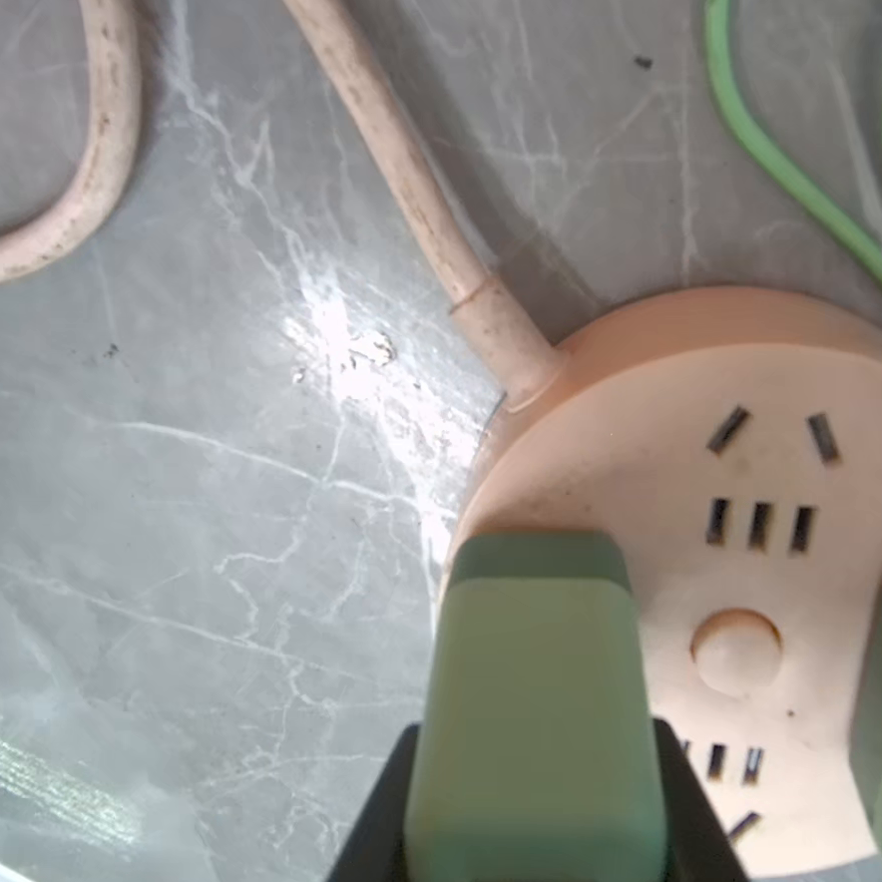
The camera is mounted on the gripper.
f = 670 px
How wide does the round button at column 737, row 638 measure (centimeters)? I'd put it at 1.4 centimeters.
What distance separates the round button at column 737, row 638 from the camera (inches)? Close to 4.1 inches.
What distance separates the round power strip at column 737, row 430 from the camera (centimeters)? Around 9.8 centimeters.
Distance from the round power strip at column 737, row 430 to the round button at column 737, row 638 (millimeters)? Around 31 millimeters, point to point.
